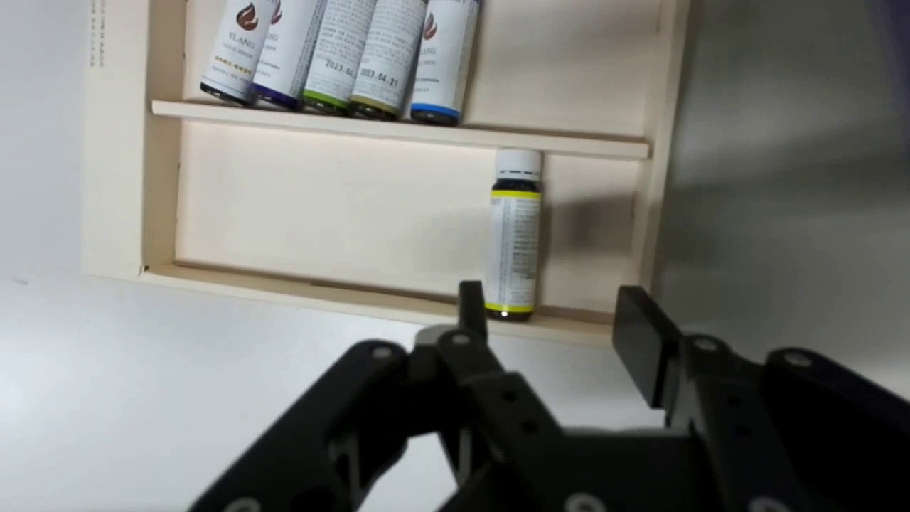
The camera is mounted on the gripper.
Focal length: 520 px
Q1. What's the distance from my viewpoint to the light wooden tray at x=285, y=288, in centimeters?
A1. Around 27.1 cm.

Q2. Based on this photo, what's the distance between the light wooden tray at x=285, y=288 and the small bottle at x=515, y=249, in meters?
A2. Around 0.121 m.

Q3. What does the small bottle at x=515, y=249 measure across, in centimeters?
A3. Around 2.4 cm.

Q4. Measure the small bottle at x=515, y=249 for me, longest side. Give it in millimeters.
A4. Around 82 mm.

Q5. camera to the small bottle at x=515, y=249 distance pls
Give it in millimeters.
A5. Around 252 mm.

